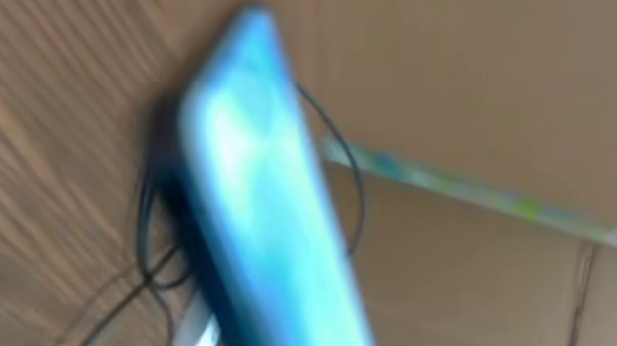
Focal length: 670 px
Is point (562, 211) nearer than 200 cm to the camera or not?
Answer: yes
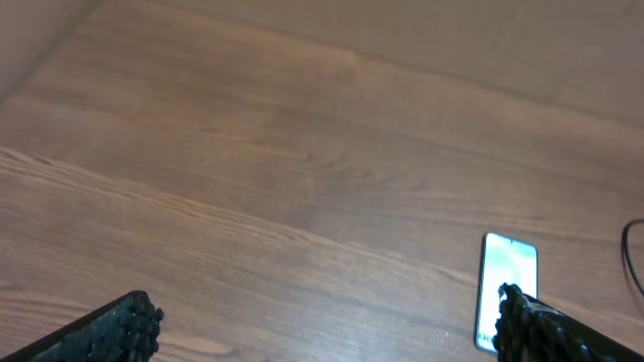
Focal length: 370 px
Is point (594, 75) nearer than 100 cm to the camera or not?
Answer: yes
